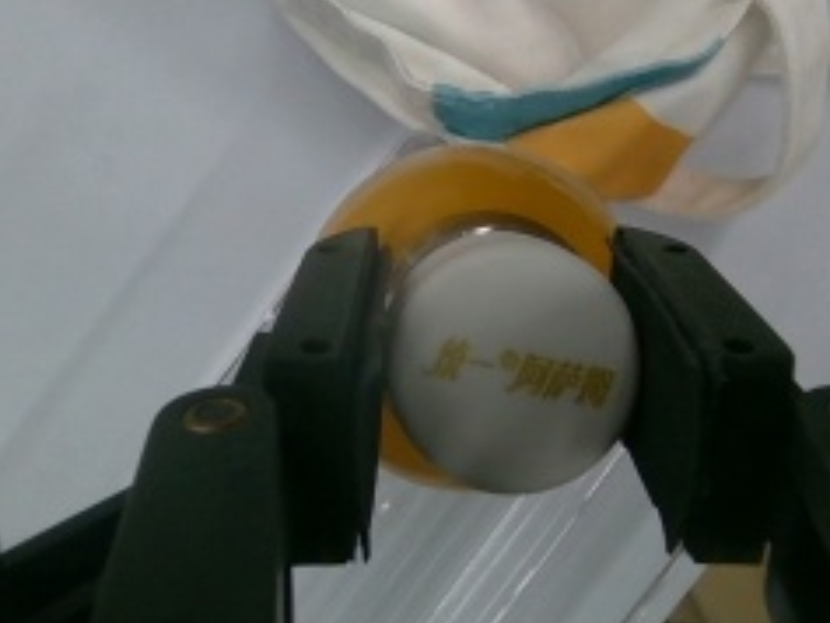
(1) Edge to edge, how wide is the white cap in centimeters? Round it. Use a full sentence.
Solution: The width of the white cap is 3 centimetres.
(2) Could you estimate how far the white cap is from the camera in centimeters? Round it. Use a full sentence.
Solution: The white cap sits 9 centimetres from the camera.
